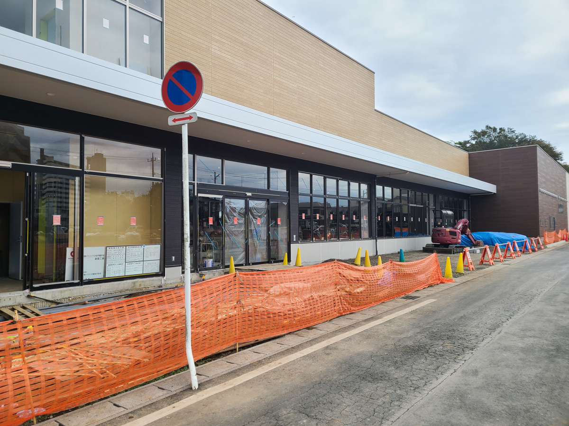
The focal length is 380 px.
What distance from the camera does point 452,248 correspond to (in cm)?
2252

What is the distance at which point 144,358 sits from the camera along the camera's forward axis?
14.2 ft

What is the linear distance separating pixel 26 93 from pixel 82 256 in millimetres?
3872

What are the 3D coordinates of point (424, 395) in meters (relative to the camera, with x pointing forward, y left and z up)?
(3.93, -1.45, -1.90)

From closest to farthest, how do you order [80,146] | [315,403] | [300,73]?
[315,403] < [80,146] < [300,73]

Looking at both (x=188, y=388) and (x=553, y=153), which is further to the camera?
(x=553, y=153)

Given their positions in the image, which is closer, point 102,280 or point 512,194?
point 102,280

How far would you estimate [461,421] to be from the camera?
342cm

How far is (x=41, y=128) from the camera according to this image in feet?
28.8

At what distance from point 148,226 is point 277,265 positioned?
524 cm

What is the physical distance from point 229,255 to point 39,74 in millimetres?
7772

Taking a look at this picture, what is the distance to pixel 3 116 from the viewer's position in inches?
319

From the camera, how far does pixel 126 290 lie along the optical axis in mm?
9797

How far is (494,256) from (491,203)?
17474 millimetres

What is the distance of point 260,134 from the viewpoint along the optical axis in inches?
462

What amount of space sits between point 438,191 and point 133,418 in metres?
30.2

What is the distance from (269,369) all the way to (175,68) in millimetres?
3883

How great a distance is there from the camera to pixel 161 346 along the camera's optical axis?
452cm

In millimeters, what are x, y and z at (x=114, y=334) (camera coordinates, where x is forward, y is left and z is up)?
(4195, 1884, -1352)

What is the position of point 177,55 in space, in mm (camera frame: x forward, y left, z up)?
(11070, 3136, 4625)

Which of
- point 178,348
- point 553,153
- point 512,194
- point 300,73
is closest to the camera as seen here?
point 178,348

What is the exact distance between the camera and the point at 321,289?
7.13 metres

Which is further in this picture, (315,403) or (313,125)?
(313,125)
